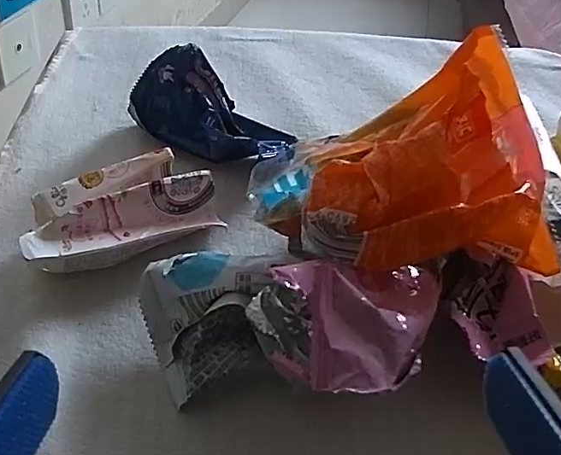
Compute the depth of the surface at (x=191, y=20) in camera coordinates. [centimetres] Leave out the unit.
=> 123.5
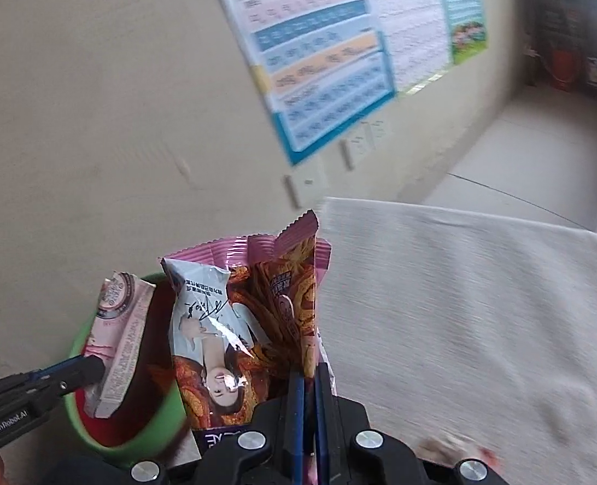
Compute the depth of the surface at (x=184, y=383) in camera coordinates. [centimetres] Leave out the unit.
=> 11.0
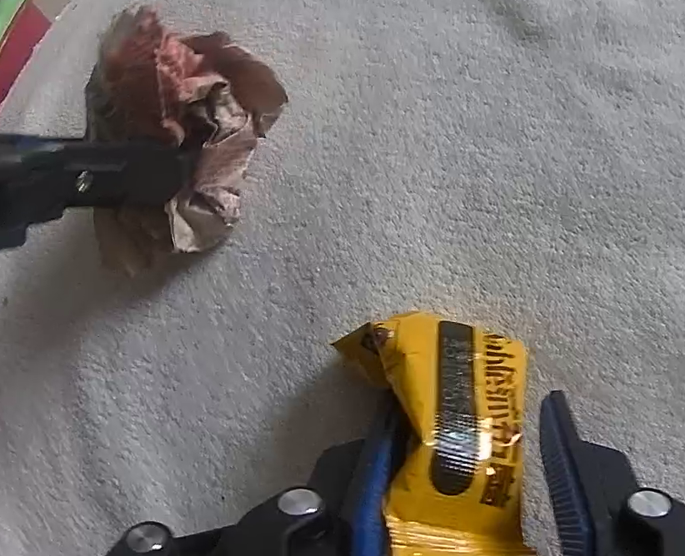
Compute the depth of the surface at (x=587, y=268) in camera coordinates. [centimetres] Leave out the unit.
=> 13.2
